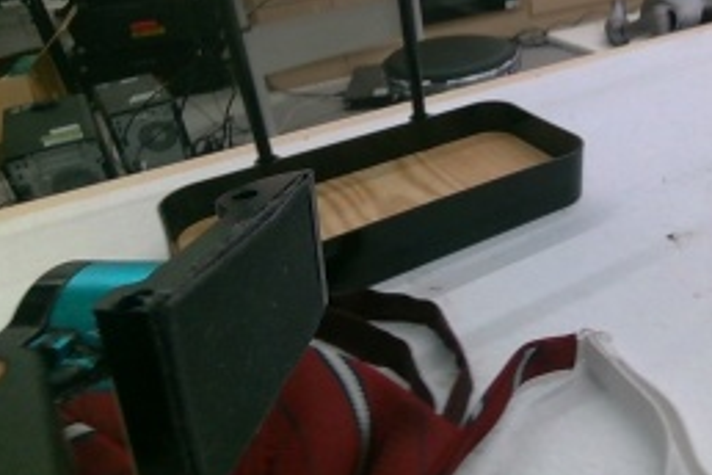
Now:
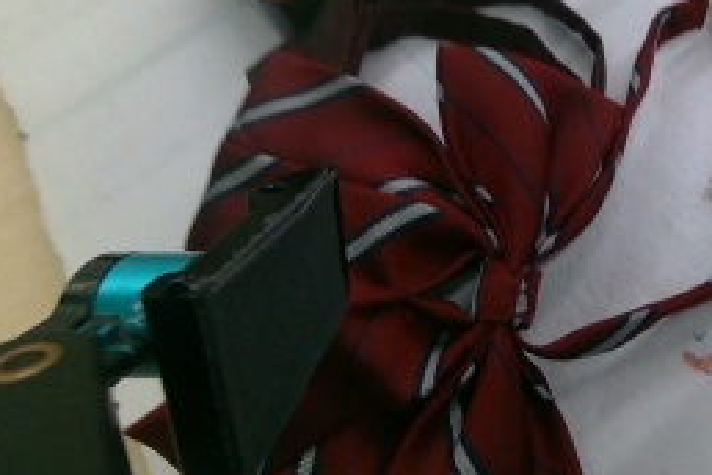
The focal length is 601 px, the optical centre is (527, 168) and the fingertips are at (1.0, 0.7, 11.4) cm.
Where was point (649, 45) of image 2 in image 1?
[508, 376]
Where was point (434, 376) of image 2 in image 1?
out of view
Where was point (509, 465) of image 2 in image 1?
out of view
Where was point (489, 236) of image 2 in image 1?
out of view
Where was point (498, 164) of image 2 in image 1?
[297, 471]
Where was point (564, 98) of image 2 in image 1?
[399, 415]
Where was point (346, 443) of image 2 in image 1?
out of view
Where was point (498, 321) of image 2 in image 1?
out of view
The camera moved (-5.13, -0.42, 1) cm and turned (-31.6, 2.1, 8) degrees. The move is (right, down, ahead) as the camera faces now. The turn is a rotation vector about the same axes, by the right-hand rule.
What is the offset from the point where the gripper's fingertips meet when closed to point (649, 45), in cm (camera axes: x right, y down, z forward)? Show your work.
In image 1: (508, 376)
Lens distortion: small
Without the rotation = (508, 376) rotated by (31.6, -2.1, -8) degrees = (491, 38)
Parallax in x = 491 - 649 = -158 px
Pixels from centre = 491 - 527 = -36 px
Depth = (focal length * move right - pixels from centre * move ahead) / parallax = (601 * (-5.13) - (-36) * 1) / (-158) = (-3083.13 - (-36)) / (-158) = -3047.13 / (-158) = 19.3 cm
Right of the camera = (x - centre x) * depth / focal length = (649 - 527) * 19.3 / 601 = 3.9 cm
Down from the camera = (y - centre y) * depth / focal length = (45 - 168) * 19.3 / 601 = -3.9 cm
Offset = (right, down, depth) - fingertips = (3.9, -3.9, 19.3) - (1.0, 0.7, 11.4) = (2.9, -4.6, 7.9) cm
Between the fingers? no
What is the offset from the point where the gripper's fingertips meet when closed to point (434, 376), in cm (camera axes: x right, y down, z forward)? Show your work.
In image 1: out of view, so can't triangulate
Depth by eye ≈ 14.1 cm
Right of the camera = (x - centre x) * depth / focal length = (434 - 527) * 14.1 / 601 = -2.2 cm
Down from the camera = (y - centre y) * depth / focal length = (376 - 168) * 14.1 / 601 = 4.9 cm
Offset = (right, down, depth) - fingertips = (-2.2, 4.9, 14.1) - (1.0, 0.7, 11.4) = (-3.2, 4.2, 2.7) cm
Between the fingers? no
